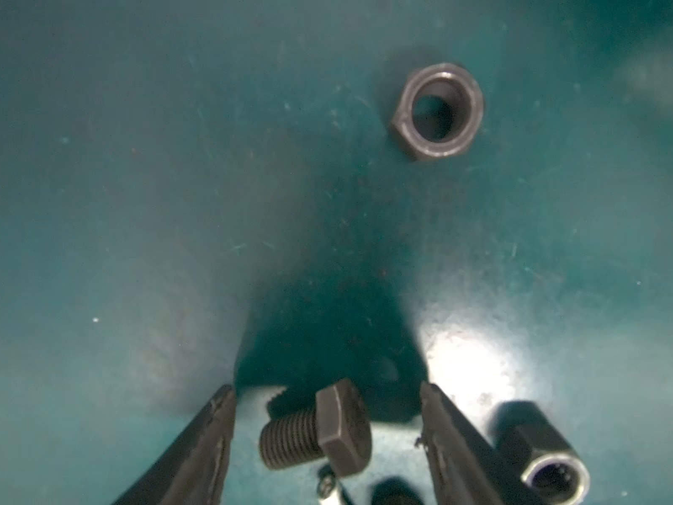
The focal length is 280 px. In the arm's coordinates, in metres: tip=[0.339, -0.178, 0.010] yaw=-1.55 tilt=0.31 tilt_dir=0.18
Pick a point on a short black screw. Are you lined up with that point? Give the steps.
Short black screw: pixel (320, 430)
Going straight down, the gripper lands at: (325, 409)
Error right in the image ≈ -0.001 m
Error up in the image ≈ 0.005 m (measured in the arm's xy plane; from this camera angle, the point appears below the landing spot)
Image right, in the arm's axes = (cos(yaw), sin(yaw)) = (cos(-1.55), sin(-1.55)) = (0.021, -1.000)
Image up, in the arm's axes = (-sin(yaw), cos(yaw)) = (1.000, 0.021)
Move = error right × image right + error up × image up = -0.001 × (0.021, -1.000) + 0.005 × (1.000, 0.021) = (0.005, 0.001) m
Target = tip + move = (0.339, -0.178) + (0.005, 0.001) = (0.344, -0.177) m
Distance to move = √(0.005² + 0.001²) = 0.005 m
Lined up (within 0.02 m)? 0.005 < 0.02, so yes
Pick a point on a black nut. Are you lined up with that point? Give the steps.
Black nut: pixel (436, 115)
Going straight down, the gripper lands at: (325, 409)
Error right in the image ≈ 0.031 m
Error up in the image ≈ 0.086 m
Image right, in the arm's axes = (cos(yaw), sin(yaw)) = (cos(-1.55), sin(-1.55)) = (0.021, -1.000)
Image up, in the arm's axes = (-sin(yaw), cos(yaw)) = (1.000, 0.021)
Move = error right × image right + error up × image up = 0.031 × (0.021, -1.000) + 0.086 × (1.000, 0.021) = (0.087, -0.029) m
Target = tip + move = (0.339, -0.178) + (0.087, -0.029) = (0.426, -0.207) m
Distance to move = √(0.087² + (-0.029)²) = 0.092 m
Lined up (within 0.02 m)? 0.092 ≥ 0.02, so no
